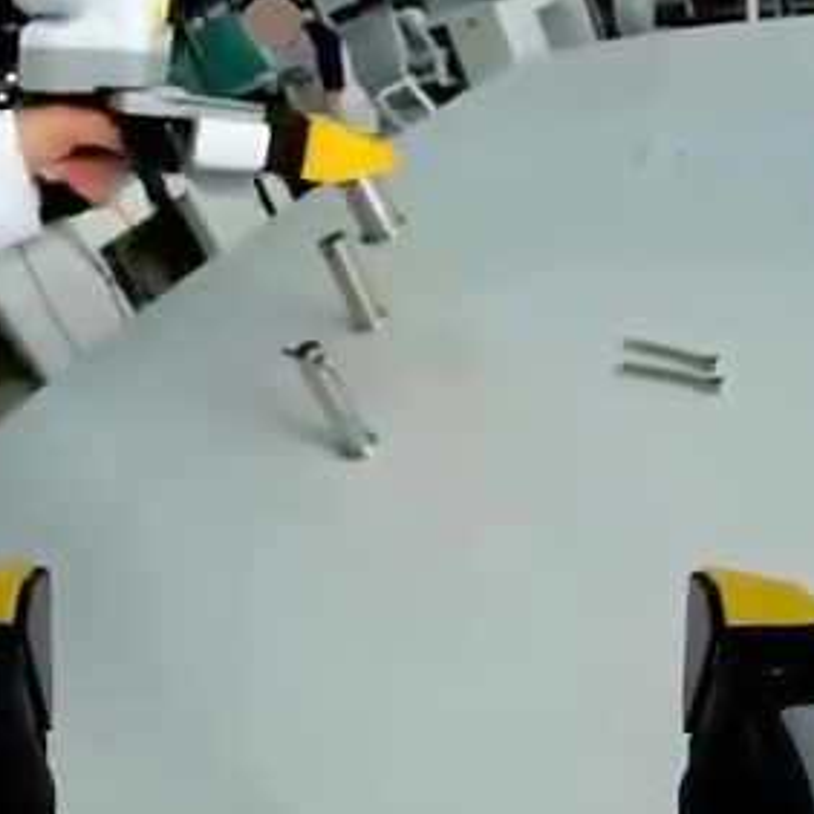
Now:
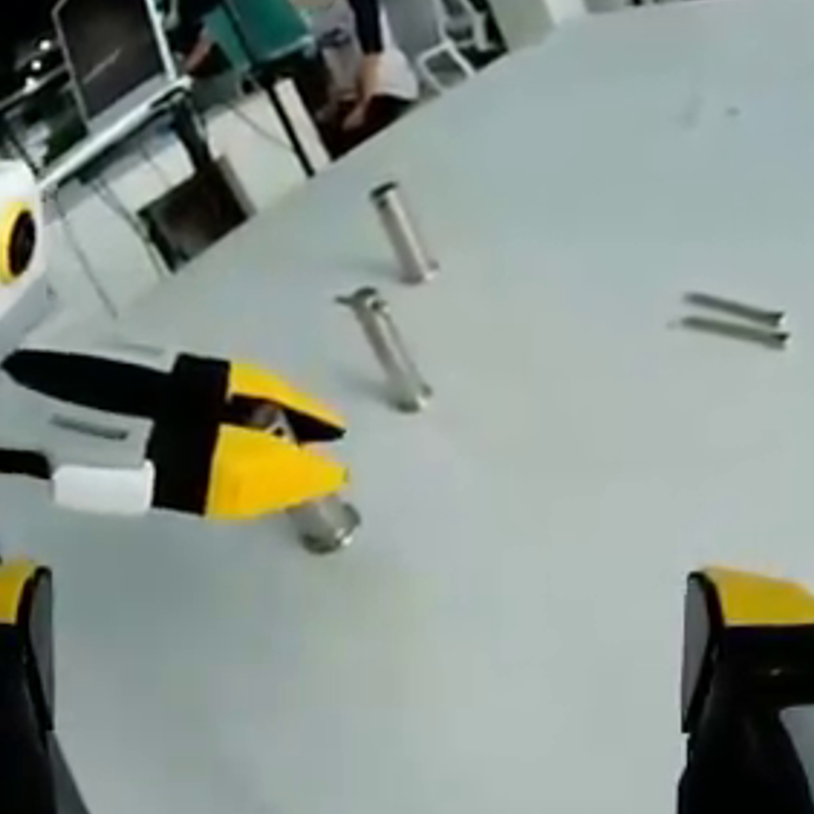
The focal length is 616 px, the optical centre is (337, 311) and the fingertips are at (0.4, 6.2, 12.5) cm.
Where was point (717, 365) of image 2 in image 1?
[655, 410]
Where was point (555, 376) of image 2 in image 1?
[496, 424]
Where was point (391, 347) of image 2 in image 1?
[335, 398]
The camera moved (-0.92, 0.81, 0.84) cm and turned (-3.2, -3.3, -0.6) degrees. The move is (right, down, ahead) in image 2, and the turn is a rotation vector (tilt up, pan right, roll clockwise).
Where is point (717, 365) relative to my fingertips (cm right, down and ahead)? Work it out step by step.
Match in image 1: (655, 410)
Lens distortion: too large to triangulate
Estimated depth ≈ 21.7 cm
Right of the camera ≈ 15.5 cm
Down from the camera ≈ 2.2 cm
From the fingertips = (right, down, depth) − fingertips = (15.5, 2.2, 21.7) − (0.4, 6.2, 12.5) = (15.1, -4.0, 9.2) cm
Between the fingers? no
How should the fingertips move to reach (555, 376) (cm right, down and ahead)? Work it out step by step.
Match in image 1: (496, 424)
Lens distortion: too large to triangulate
Estimated depth ≈ 26.1 cm
Right of the camera ≈ 9.7 cm
Down from the camera ≈ 2.9 cm
From the fingertips = (right, down, depth) − fingertips = (9.7, 2.9, 26.1) − (0.4, 6.2, 12.5) = (9.3, -3.3, 13.6) cm
Between the fingers? no
